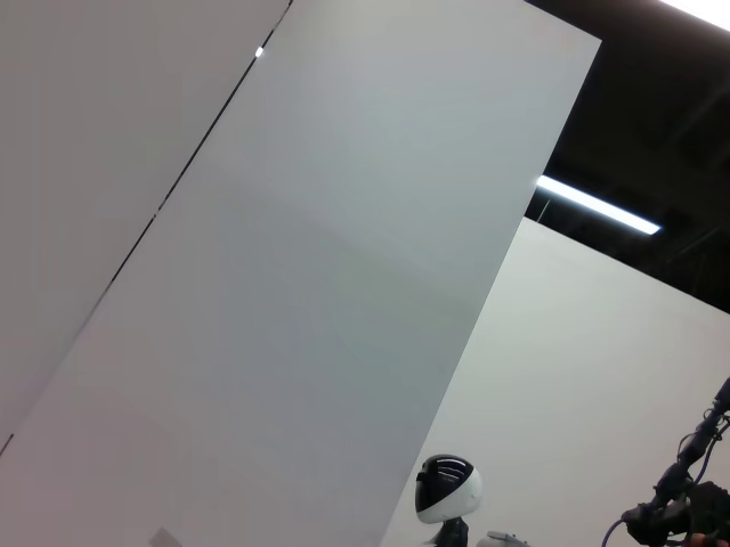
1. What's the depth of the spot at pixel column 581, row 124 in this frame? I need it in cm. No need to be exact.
471
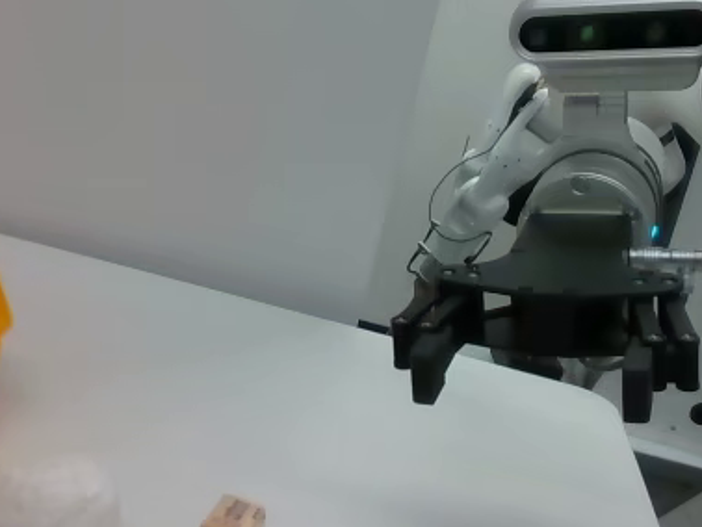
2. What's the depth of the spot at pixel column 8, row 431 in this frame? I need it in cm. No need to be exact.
58
